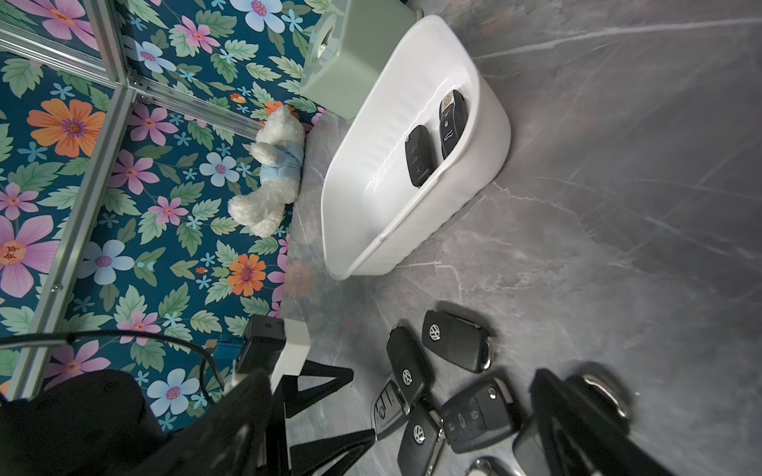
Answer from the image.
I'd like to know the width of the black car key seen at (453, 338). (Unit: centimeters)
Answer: About 3.5 centimeters
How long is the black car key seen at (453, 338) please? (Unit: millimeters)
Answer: About 63 millimeters
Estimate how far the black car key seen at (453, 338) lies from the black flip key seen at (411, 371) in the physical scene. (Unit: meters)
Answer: About 0.059 meters
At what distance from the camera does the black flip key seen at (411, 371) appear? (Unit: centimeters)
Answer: About 24.4 centimeters
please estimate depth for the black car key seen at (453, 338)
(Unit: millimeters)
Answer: About 214 millimeters
